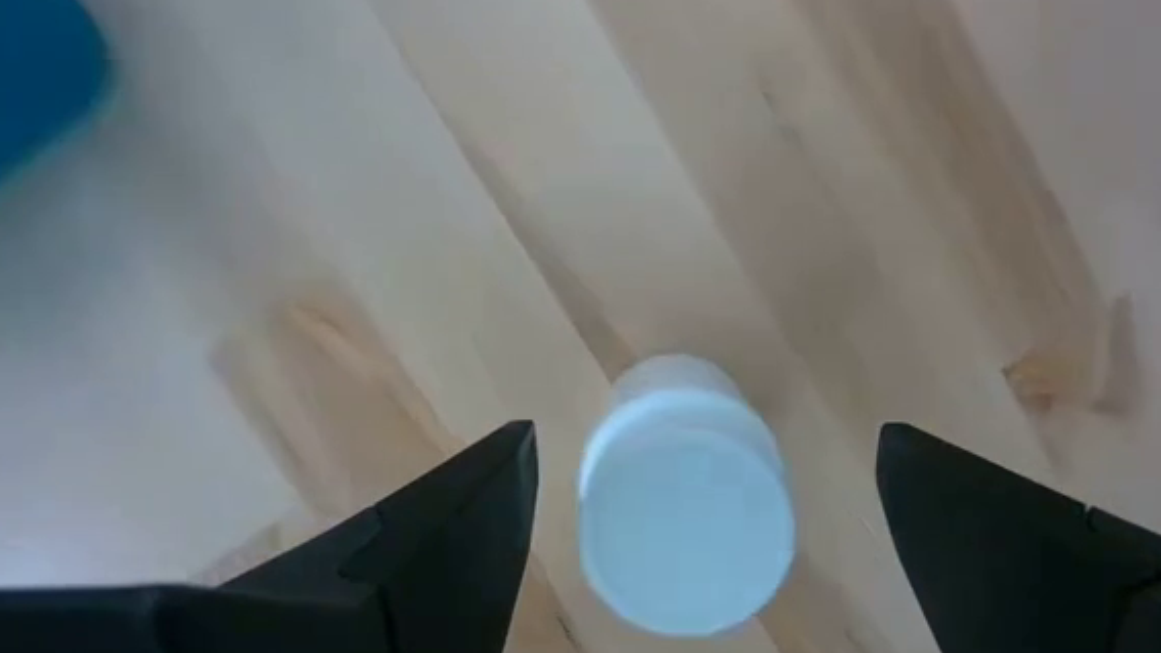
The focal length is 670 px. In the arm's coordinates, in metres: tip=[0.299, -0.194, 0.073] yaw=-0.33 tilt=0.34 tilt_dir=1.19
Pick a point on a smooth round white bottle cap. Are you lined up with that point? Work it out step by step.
Smooth round white bottle cap: pixel (689, 516)
Spot straight below the gripper: (703, 435)
Offset right in the picture ≈ -0.002 m
Offset up in the picture ≈ -0.015 m
Picture right, in the arm's axes = (cos(yaw), sin(yaw)) = (cos(-0.33), sin(-0.33)) = (0.946, -0.324)
Picture up, in the arm's axes = (-sin(yaw), cos(yaw)) = (0.324, 0.946)
Move = offset right * picture right + offset up * picture up = -0.002 * (0.946, -0.324) + (-0.015) * (0.324, 0.946) = (-0.007, -0.014) m
Goal = tip + move = (0.299, -0.194) + (-0.007, -0.014) = (0.292, -0.208) m
Distance to move = sqrt((-0.007)^2 + (-0.014)^2) = 0.016 m
Lined up (within 0.02 m)? 0.016 < 0.02, so yes
